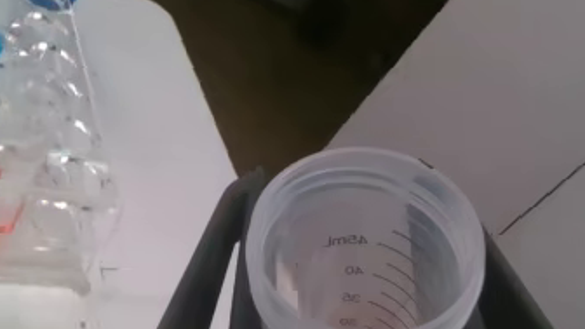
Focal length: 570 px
Estimate the true distance between pixel (411, 98) and pixel (439, 112). I need it in meters. Answer: 0.06 m
Is pixel (361, 143) or is pixel (528, 68) the farther one from the camera? Answer: Pixel (361, 143)
Find the depth of pixel (242, 91). I need it in meters. Answer: 2.44 m
Please determine how far apart pixel (397, 141) and pixel (528, 68) are. I need it in meters. Answer: 0.29 m
